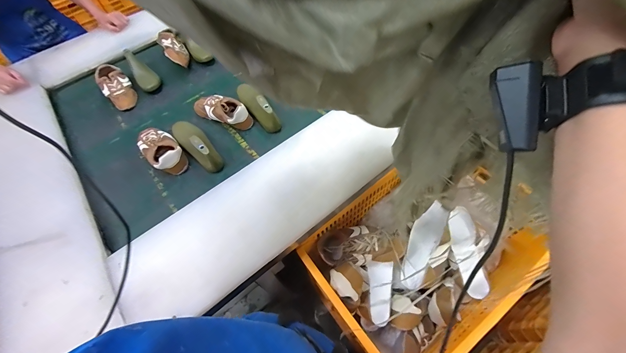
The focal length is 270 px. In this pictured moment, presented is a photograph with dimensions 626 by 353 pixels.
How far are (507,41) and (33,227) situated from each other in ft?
3.29

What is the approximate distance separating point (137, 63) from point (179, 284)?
0.84m

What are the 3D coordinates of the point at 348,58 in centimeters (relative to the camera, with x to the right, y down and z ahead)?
(3.3, -11.1, 25.4)

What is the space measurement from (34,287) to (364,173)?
2.497ft

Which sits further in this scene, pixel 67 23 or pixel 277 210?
pixel 67 23

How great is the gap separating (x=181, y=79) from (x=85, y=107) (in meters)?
0.34

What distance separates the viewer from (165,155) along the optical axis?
2.394ft

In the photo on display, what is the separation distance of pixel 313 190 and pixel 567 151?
50.8 centimetres

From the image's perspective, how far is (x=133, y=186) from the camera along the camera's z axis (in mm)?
769

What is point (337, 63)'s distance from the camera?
25.9 cm

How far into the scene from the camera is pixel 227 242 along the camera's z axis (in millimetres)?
617

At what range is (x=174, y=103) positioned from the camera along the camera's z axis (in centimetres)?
95.3

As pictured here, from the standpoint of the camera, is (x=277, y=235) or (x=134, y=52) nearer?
(x=277, y=235)

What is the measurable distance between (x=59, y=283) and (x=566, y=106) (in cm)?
87.2

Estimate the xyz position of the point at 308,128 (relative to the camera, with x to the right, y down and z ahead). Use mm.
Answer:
(-13, -137, 779)

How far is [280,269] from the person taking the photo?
0.92m

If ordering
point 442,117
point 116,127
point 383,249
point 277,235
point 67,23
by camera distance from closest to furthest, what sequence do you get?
point 442,117, point 277,235, point 383,249, point 116,127, point 67,23

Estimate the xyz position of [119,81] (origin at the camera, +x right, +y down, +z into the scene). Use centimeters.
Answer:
(-67.1, -32.8, 93.5)

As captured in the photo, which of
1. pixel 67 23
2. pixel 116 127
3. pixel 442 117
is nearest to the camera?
pixel 442 117

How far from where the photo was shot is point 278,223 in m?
0.64

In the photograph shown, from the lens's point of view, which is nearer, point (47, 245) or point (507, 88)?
point (507, 88)

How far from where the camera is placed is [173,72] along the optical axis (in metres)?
1.01

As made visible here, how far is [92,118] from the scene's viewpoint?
0.92 meters
